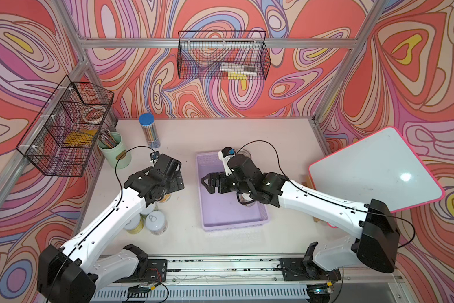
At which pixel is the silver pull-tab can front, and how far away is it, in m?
(156, 222), 0.810 m
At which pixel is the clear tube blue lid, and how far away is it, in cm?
(146, 121), 92.9 cm
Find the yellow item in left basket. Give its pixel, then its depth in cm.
(81, 138), 72.7 cm
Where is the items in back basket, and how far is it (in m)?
(235, 71), 0.922 m
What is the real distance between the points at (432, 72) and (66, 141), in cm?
118.2
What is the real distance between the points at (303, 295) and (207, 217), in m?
0.413
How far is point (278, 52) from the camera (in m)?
0.972
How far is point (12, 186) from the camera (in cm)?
57.7
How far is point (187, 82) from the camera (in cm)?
108.9
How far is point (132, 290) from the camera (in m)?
0.723
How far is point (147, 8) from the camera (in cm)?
82.8
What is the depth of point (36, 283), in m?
0.415
